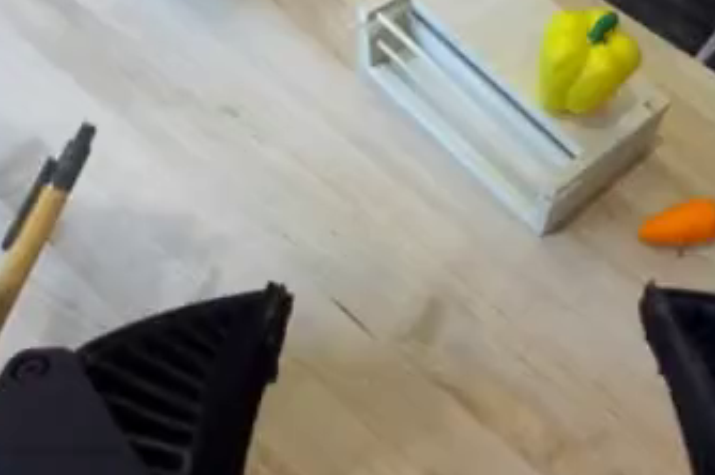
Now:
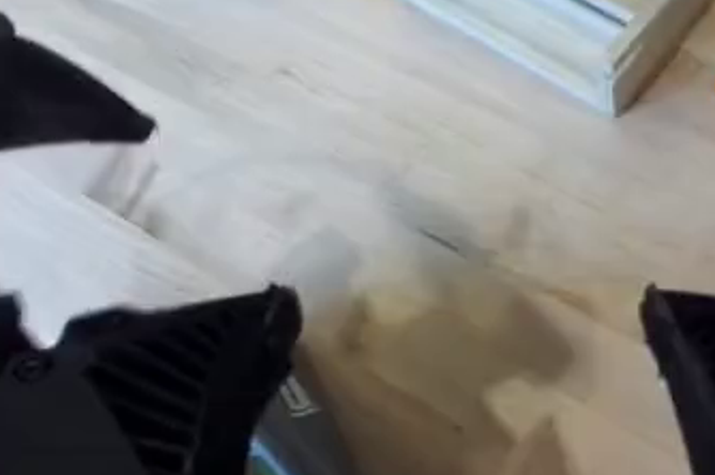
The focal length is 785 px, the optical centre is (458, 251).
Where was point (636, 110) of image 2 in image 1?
[563, 234]
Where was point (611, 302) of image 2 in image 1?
[501, 408]
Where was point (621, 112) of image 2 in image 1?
[549, 233]
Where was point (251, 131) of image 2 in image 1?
[182, 160]
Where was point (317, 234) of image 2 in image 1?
[228, 279]
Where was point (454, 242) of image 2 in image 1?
[365, 319]
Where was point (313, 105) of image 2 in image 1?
[253, 151]
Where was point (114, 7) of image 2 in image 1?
[66, 0]
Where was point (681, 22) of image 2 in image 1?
[618, 166]
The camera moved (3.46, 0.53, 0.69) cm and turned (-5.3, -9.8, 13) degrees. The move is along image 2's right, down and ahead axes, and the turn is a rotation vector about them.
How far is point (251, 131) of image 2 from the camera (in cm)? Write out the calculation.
In image 1: (182, 160)
Lens distortion: small
Corrected for the turn = (182, 160) rotated by (5.3, 9.8, -13) degrees = (302, 140)
Shift in x = 302 - 251 = 51 px
Pixels from centre = 302 - 458 = -156 px
Depth = (focal length * move right - pixels from centre * move ahead) / shift = (785 * 3.46 - (-156) * 0.69) / 51 = (2716.1 - (-107.64)) / 51 = 2823.74 / 51 = 55.4 cm
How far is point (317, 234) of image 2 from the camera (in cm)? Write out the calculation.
In image 1: (228, 279)
Lens distortion: small
Corrected for the turn = (228, 279) rotated by (5.3, 9.8, -13) degrees = (371, 241)
Shift in x = 371 - 317 = 54 px
Pixels from centre = 371 - 458 = -87 px
Depth = (focal length * move right - pixels from centre * move ahead) / shift = (785 * 3.46 - (-87) * 0.69) / 54 = (2716.1 - (-60.03)) / 54 = 2776.13 / 54 = 51.4 cm
